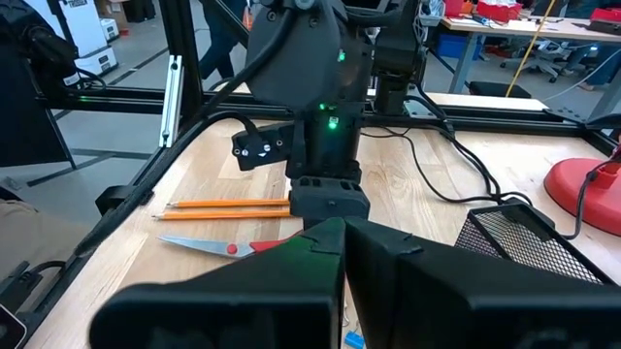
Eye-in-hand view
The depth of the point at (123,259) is 30.8 cm.
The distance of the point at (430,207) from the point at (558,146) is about 32.9 cm.
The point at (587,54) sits 329.3 cm from the camera.
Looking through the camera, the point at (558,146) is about 54.1 cm away.
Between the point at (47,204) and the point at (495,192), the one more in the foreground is the point at (495,192).
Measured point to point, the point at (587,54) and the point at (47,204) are 479.5 cm apart.
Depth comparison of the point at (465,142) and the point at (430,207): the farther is the point at (465,142).
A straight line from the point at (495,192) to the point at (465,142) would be 13.6 cm long.
